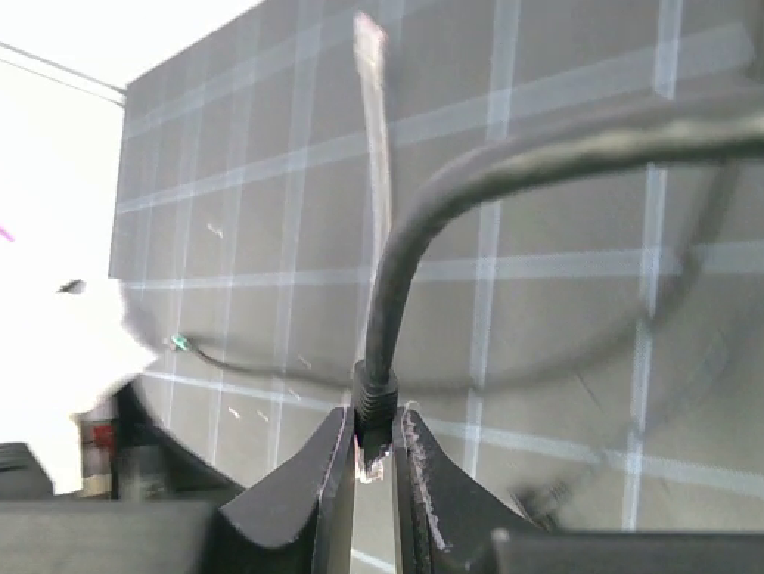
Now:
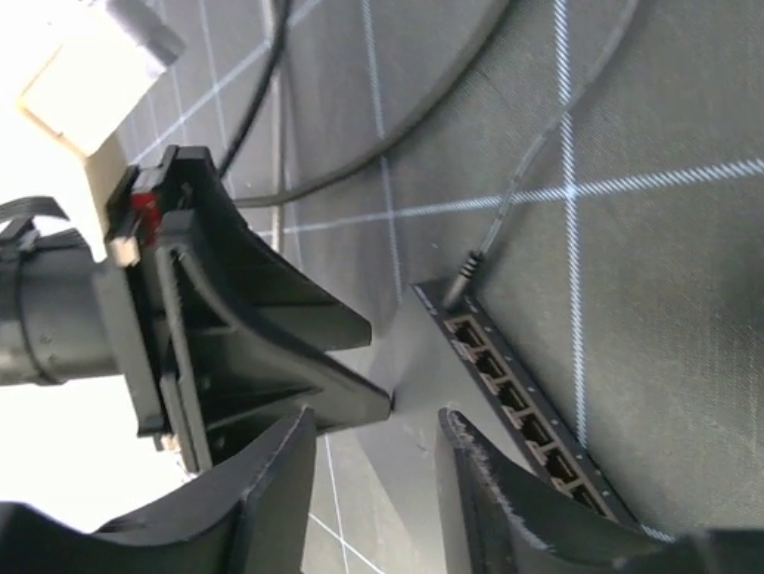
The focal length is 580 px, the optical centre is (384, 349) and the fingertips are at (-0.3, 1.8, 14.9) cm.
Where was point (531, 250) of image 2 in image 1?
[603, 495]
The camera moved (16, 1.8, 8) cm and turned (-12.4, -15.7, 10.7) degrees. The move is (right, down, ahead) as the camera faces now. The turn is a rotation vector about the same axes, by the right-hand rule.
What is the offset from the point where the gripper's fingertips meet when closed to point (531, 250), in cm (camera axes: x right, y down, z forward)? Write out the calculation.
Match in image 1: (603, 495)
Lens distortion: small
Corrected for the turn = (603, 495) rotated by (12.4, 15.7, -10.7) degrees = (818, 315)
Parallax in x = 818 - 531 = 287 px
Pixels from centre = 818 - 384 = 434 px
Depth = (focal length × move right - pixels from centre × move ahead) / parallax = (580 × 16 - 434 × 8) / 287 = (9280 - 3472) / 287 = 5808 / 287 = 20.2 cm
Right of the camera = (x - centre x) × depth / focal length = (531 - 384) × 20.2 / 580 = 5.1 cm
Down from the camera = (y - centre y) × depth / focal length = (250 - 349) × 20.2 / 580 = -3.4 cm
Offset = (right, down, depth) - fingertips = (5.1, -3.4, 20.2) - (-0.3, 1.8, 14.9) = (5.4, -5.2, 5.3) cm
Between the fingers? no
